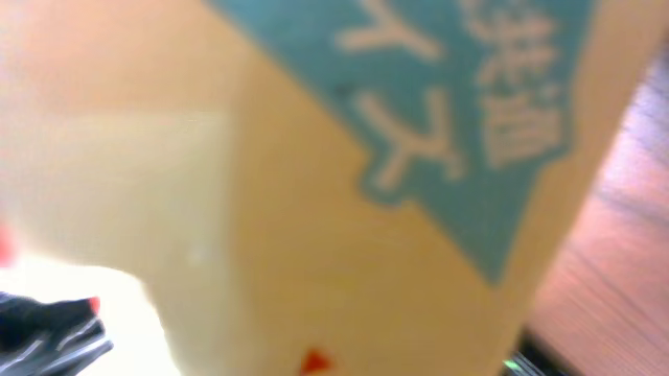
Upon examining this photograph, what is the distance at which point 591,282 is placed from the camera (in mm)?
180

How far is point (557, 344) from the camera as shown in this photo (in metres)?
0.25

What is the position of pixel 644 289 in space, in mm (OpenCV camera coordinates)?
(146, 48, 156)

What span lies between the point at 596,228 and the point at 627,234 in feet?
0.04

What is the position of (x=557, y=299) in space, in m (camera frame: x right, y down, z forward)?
(0.143, 0.071, 0.212)

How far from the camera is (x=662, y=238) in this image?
13.3 cm

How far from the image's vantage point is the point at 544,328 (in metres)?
0.25

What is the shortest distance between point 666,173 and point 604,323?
0.12m

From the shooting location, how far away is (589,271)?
0.17 metres

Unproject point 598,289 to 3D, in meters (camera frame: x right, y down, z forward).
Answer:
(0.143, 0.055, 0.179)

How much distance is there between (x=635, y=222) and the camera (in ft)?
0.45

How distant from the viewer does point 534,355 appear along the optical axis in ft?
0.95

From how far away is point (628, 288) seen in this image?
16.3 cm

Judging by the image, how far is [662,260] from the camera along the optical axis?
0.14 m
